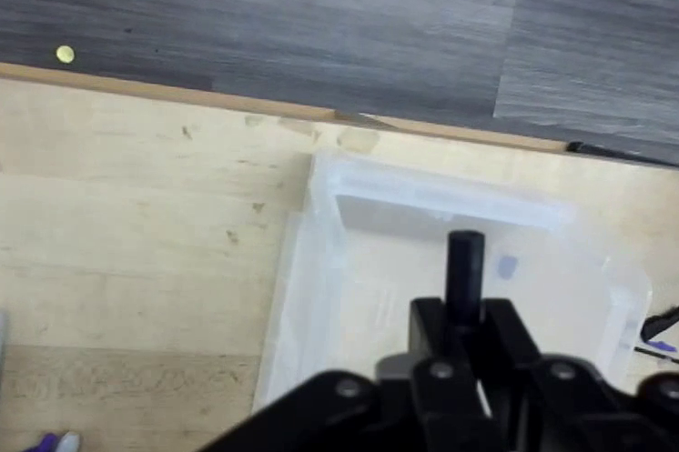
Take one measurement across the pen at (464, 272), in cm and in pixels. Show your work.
Physical span ≈ 2.6 cm
Opposite edges: (462, 330), (466, 230)
Span in the image = sqrt((466 - 462)^2 + (330 - 230)^2) = 100 px
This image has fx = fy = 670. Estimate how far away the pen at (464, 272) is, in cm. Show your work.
Depth = focal length * physical span / span in the image = 670 * 2.6 / 100 = 17.4 cm
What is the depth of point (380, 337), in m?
0.400
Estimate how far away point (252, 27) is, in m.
1.235
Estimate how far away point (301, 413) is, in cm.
11.3
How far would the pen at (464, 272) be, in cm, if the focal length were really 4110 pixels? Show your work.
Depth = focal length * physical span / span in the image = 4110 * 2.6 / 100 = 106.9 cm
